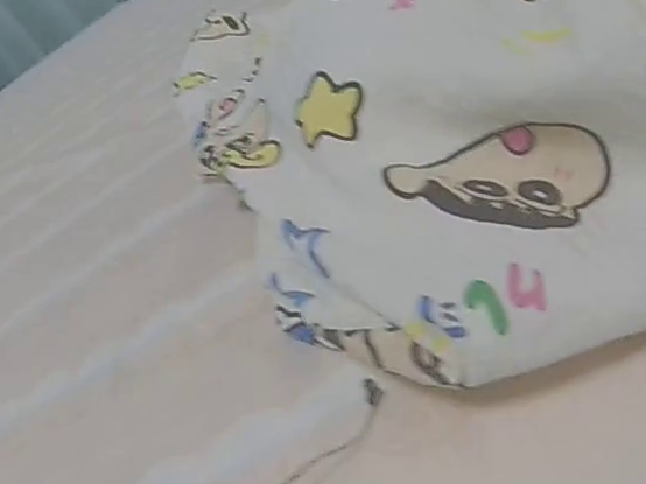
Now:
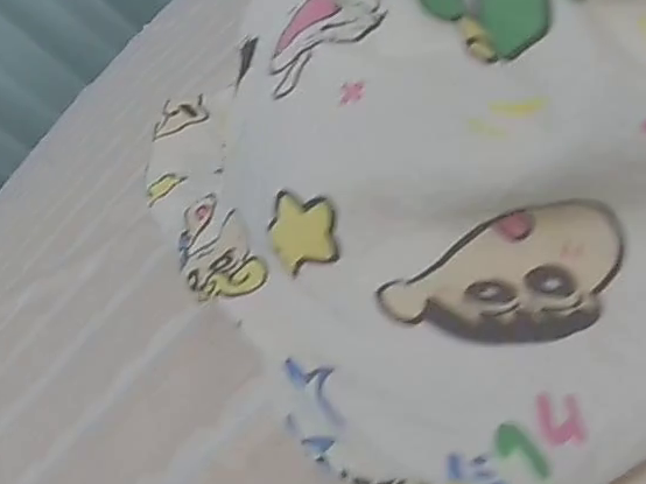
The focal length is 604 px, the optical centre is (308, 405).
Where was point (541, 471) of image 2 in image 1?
[500, 327]
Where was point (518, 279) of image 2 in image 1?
[511, 185]
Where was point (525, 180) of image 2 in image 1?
[537, 93]
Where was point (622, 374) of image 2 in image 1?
[588, 267]
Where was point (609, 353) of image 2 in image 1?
[578, 249]
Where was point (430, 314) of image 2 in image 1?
[428, 191]
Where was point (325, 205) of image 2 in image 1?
[355, 90]
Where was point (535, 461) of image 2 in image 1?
[497, 316]
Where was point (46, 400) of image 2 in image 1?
[21, 267]
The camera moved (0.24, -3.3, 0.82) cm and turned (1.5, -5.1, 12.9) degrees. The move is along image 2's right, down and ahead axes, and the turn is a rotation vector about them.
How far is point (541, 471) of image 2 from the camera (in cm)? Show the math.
Match in image 1: (500, 327)
Lens distortion: too large to triangulate
Depth by eye ≈ 10.2 cm
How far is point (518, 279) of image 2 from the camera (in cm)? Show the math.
Match in image 1: (511, 185)
Lens distortion: too large to triangulate
Depth by eye ≈ 12.3 cm
